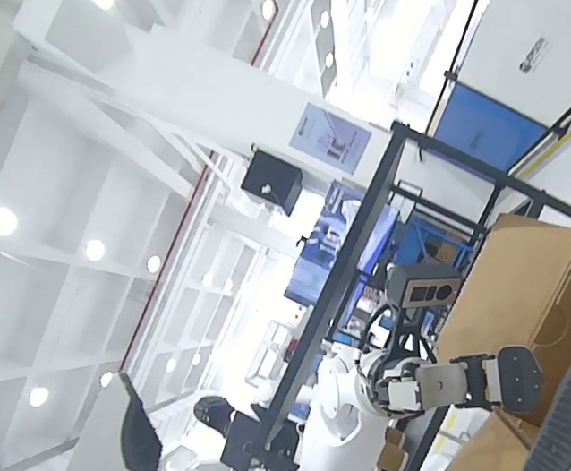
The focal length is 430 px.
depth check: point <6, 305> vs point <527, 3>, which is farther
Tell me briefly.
Of point <6, 305> and point <527, 3>, the more remote from the camera is point <6, 305>.
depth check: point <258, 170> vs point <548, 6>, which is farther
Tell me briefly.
Of point <258, 170> and point <548, 6>, the more remote from the camera is point <258, 170>.
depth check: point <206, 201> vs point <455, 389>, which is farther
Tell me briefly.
Of point <206, 201> and point <455, 389>, the more remote from the camera is point <206, 201>.
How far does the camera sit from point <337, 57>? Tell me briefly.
Point <337, 57> lies at roughly 20.2 feet from the camera.
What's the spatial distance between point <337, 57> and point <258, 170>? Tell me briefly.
Between point <337, 57> and point <258, 170>, the distance is 8.6 feet.
